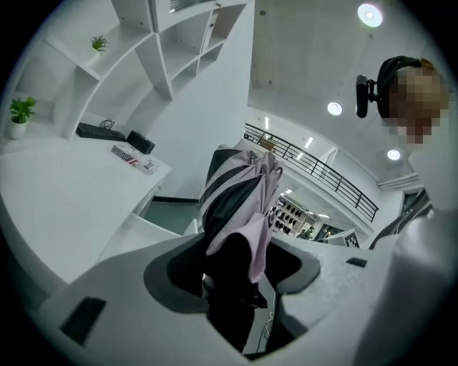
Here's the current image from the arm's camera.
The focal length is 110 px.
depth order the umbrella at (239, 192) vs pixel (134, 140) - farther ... pixel (134, 140)
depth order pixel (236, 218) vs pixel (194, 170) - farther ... pixel (194, 170)
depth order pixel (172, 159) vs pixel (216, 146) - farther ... pixel (216, 146)
